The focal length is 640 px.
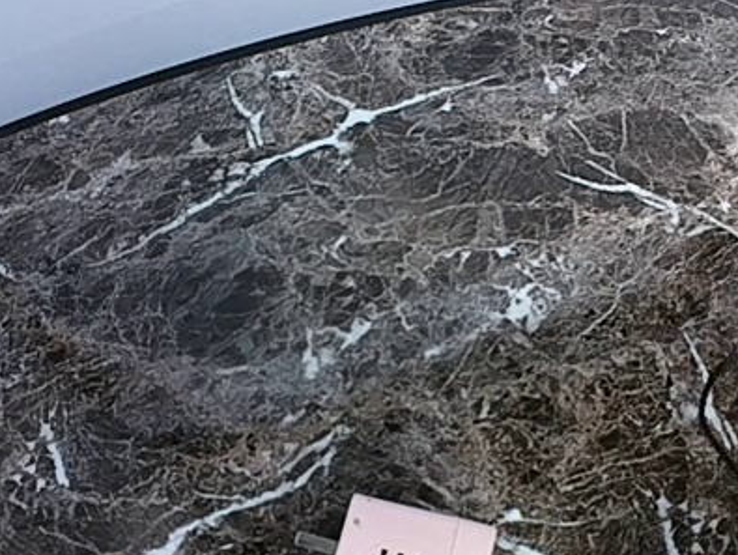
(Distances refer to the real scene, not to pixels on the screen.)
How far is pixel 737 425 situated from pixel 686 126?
0.207 metres

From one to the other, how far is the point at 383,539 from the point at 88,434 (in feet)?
0.578

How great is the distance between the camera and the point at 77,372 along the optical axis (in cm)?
33.0

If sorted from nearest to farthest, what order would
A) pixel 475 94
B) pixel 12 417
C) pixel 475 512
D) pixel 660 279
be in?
1. pixel 475 512
2. pixel 12 417
3. pixel 660 279
4. pixel 475 94

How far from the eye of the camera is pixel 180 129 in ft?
1.340

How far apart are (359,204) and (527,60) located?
17.0 centimetres

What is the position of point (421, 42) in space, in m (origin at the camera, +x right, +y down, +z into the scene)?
(0.039, -0.168, 0.439)

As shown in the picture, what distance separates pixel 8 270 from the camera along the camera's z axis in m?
0.363

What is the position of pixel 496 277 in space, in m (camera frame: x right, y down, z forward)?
(0.070, 0.000, 0.350)

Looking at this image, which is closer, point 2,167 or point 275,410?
point 275,410

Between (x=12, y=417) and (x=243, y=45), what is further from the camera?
(x=243, y=45)

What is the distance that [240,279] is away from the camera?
1.162 feet

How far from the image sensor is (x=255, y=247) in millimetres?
364

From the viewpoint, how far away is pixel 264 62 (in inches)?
17.09

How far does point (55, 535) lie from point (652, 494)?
1.006 feet

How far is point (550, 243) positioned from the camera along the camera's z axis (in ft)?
1.176

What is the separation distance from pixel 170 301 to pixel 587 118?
28.8 cm

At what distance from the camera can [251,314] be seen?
1.128ft

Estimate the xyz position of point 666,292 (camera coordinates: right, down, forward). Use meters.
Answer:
(0.171, 0.009, 0.342)

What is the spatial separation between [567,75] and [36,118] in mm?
390

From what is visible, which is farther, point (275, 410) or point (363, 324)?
point (363, 324)

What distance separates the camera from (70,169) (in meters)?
0.398

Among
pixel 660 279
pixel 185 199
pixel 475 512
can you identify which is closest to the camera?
pixel 475 512
